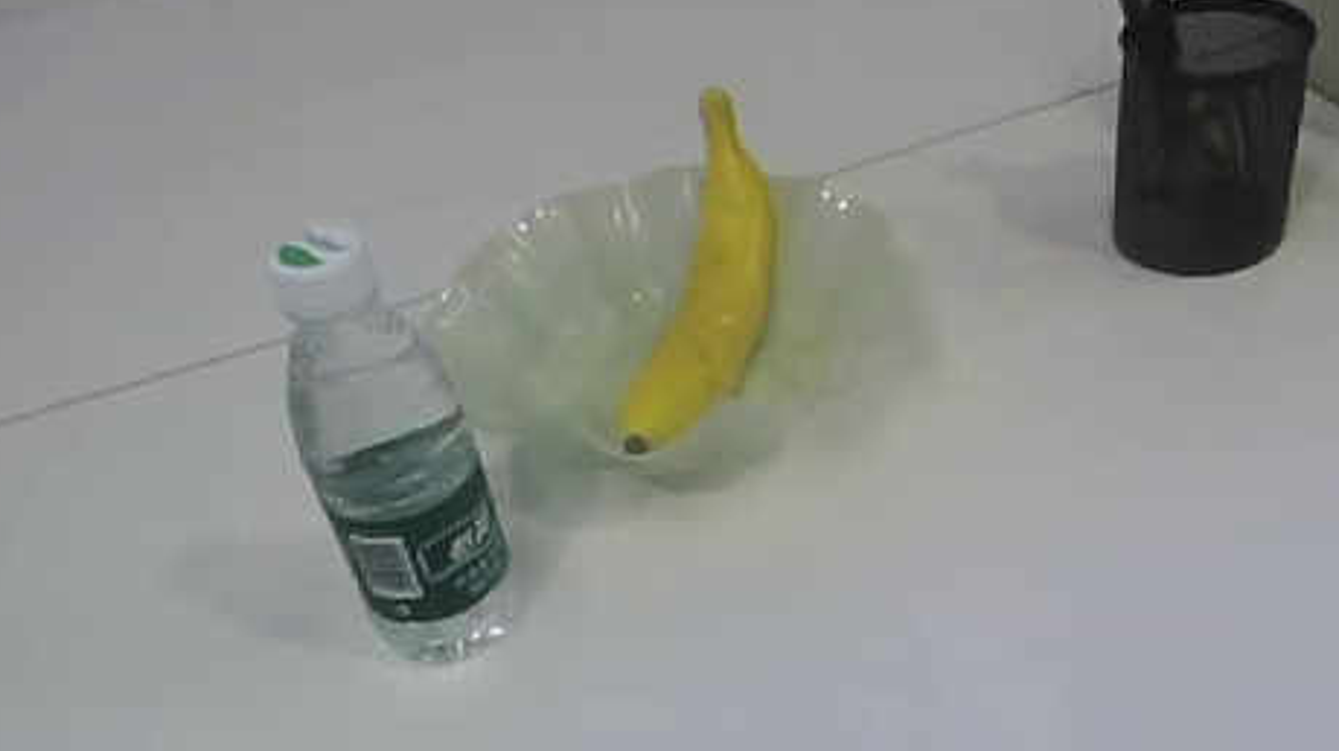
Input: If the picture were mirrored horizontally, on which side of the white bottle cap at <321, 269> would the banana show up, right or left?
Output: left
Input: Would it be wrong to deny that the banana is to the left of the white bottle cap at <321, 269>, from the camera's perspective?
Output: no
